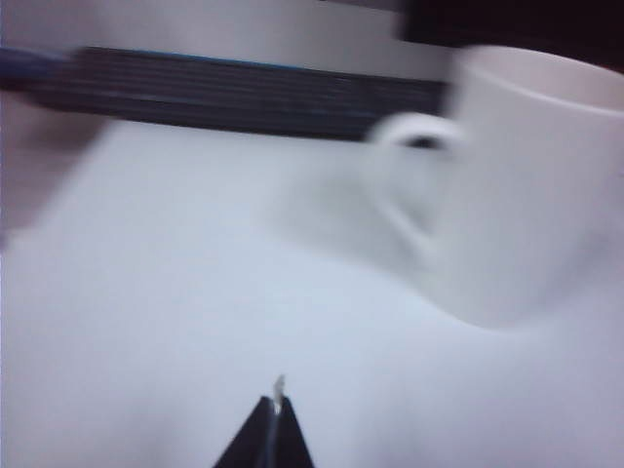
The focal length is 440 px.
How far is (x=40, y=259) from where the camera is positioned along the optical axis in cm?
23.3

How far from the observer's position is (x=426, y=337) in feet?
0.735

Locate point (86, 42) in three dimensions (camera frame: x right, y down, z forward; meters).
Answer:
(-0.281, -0.232, 0.535)

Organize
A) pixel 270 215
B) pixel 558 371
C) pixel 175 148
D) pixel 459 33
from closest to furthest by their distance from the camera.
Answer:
pixel 558 371
pixel 270 215
pixel 175 148
pixel 459 33

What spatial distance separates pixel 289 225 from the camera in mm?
285

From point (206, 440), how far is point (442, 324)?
129mm

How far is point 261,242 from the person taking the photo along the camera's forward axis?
10.55 inches

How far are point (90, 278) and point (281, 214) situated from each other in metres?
0.119

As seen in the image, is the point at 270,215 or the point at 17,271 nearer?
the point at 17,271

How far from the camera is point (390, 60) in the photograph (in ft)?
1.857

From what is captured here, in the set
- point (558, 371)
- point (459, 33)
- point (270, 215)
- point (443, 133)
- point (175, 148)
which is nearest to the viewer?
point (443, 133)

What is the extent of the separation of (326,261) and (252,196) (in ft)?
0.265

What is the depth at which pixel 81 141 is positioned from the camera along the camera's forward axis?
33.6cm

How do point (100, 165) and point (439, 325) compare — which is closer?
point (439, 325)

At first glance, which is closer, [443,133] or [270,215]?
[443,133]

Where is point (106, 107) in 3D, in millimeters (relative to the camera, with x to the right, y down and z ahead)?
(-171, -102, 356)

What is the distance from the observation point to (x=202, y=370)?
19.2 centimetres

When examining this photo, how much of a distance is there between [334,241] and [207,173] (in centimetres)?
11.4

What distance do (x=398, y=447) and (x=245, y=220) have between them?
0.532ft

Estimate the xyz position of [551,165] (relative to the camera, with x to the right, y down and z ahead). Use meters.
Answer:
(0.091, -0.027, 0.174)

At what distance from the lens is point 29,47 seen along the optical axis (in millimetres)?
532

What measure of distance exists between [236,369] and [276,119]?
0.780 ft

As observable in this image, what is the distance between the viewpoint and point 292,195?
1.034 feet
